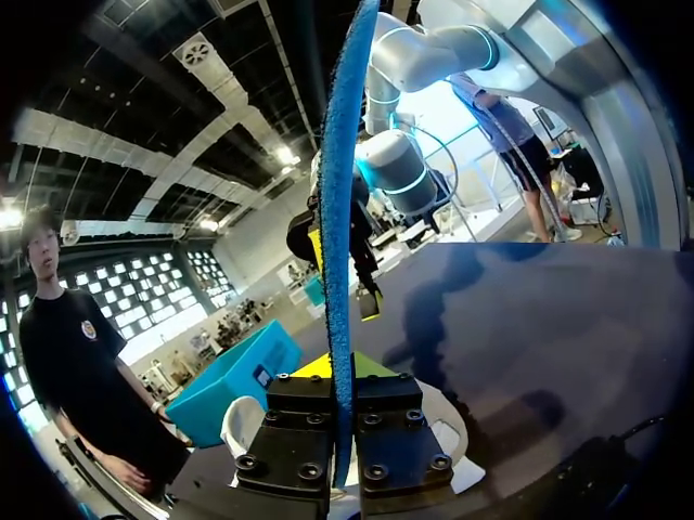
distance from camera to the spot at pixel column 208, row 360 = 6.46 m
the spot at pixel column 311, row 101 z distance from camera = 5.60 m
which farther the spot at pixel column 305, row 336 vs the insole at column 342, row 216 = The spot at pixel column 305, row 336
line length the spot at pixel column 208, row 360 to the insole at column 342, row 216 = 8.63 m
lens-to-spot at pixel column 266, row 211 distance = 8.22 m
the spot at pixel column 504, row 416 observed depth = 0.14 m
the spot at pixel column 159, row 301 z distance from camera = 6.15 m
